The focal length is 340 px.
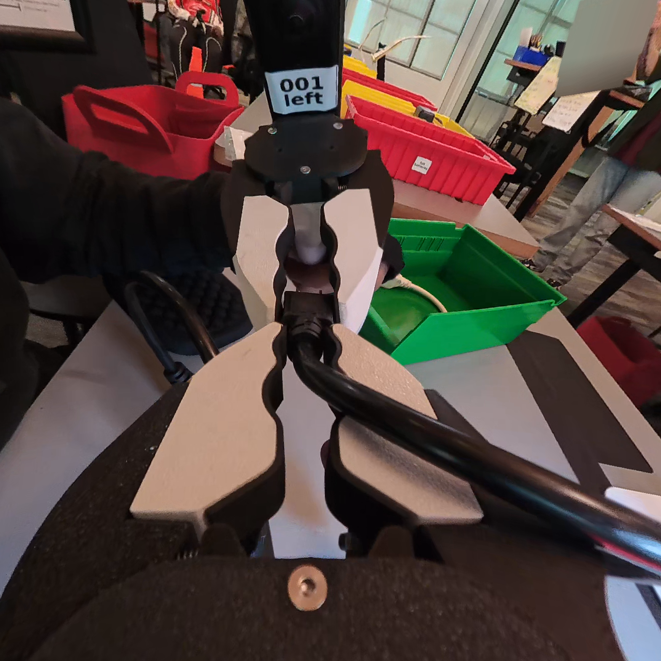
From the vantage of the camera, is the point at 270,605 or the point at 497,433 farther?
the point at 497,433

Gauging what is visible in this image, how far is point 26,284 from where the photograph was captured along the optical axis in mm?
417

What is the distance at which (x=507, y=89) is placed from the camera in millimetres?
5183

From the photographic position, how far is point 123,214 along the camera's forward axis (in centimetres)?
32.4

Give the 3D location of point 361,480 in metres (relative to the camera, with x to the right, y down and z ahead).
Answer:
(0.006, 0.031, 0.068)

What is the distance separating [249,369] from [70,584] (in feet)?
0.20

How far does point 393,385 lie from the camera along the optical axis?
9.6cm

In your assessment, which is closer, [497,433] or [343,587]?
[343,587]

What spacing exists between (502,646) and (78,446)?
1.010 feet

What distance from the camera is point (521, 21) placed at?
17.061ft

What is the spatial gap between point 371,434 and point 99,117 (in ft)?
2.82

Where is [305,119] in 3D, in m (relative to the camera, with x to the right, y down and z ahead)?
(-0.017, -0.129, 0.218)

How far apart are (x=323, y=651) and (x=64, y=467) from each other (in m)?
0.29

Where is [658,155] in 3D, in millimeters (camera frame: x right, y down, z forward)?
(1866, -984, 2142)

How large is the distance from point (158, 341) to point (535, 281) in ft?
1.74

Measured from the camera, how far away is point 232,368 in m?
0.10

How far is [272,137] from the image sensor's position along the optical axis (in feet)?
0.70

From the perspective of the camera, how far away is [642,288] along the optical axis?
358.7cm

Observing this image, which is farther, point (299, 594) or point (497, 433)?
point (497, 433)

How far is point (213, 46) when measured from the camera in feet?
9.92

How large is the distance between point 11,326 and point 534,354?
674 millimetres
